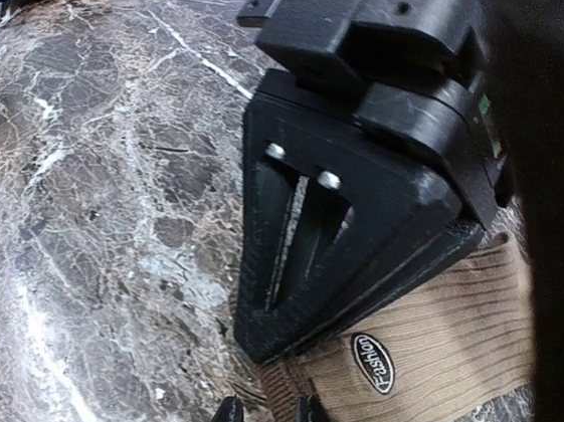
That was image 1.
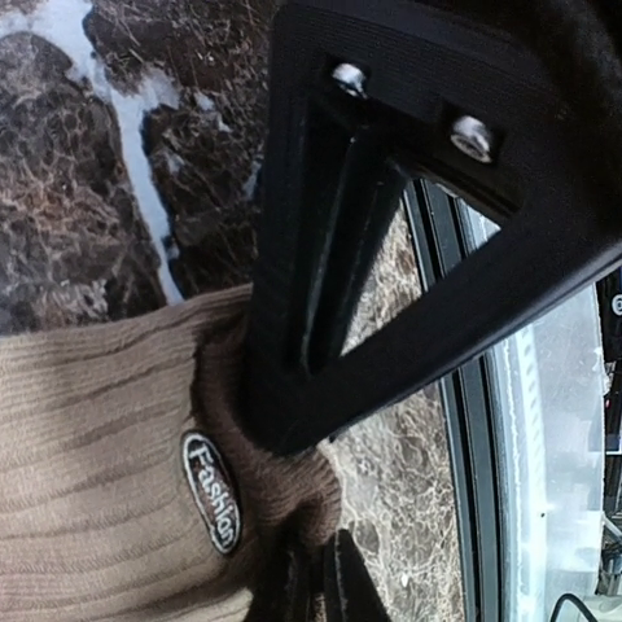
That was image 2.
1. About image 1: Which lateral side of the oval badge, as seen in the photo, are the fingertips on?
Left
